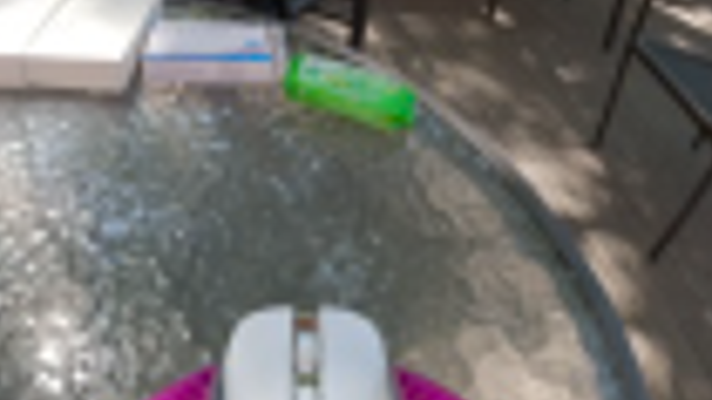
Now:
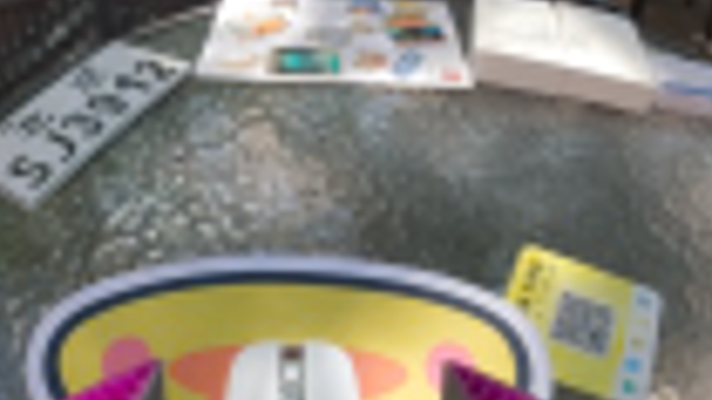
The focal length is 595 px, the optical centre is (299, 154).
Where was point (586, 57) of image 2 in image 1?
[60, 41]
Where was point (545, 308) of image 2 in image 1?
out of view
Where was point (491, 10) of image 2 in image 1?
out of view
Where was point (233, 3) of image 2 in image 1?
out of view
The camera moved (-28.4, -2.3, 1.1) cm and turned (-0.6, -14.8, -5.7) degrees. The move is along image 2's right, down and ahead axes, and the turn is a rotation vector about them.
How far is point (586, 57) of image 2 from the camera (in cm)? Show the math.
In image 1: (60, 41)
Lens distortion: too large to triangulate
Depth by eye ≈ 42.3 cm
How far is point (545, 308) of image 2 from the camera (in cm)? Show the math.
In image 1: out of view, so can't triangulate
Depth by eye ≈ 28.0 cm
